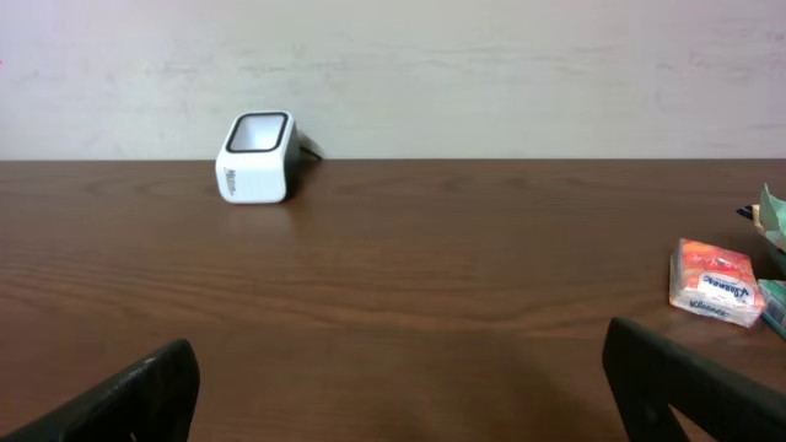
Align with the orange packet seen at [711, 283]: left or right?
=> Right
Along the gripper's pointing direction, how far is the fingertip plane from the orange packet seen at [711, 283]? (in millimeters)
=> Approximately 191 millimeters
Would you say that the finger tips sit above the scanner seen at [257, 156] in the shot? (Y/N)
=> N
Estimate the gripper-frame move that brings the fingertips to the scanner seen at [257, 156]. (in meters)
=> 0.166 meters to the left, 0.062 meters down and 0.405 meters forward
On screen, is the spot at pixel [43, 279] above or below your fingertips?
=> Above
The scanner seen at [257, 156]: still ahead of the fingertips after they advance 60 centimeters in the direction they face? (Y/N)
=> N
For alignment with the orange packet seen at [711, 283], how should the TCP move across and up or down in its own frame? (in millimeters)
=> 252 millimeters to the right and 103 millimeters down
